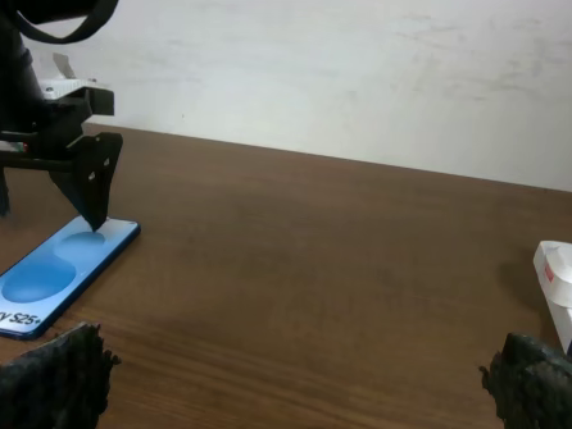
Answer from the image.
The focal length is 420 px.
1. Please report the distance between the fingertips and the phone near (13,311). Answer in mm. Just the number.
321
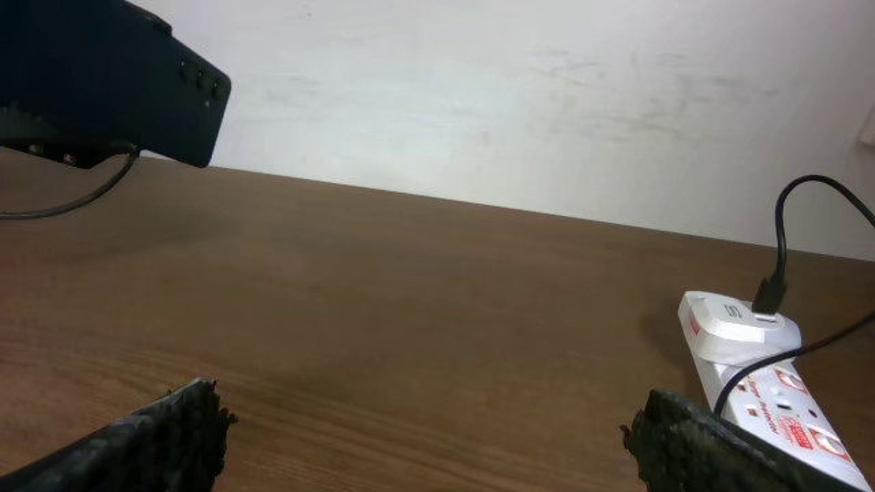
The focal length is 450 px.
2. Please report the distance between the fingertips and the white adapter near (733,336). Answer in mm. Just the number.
312
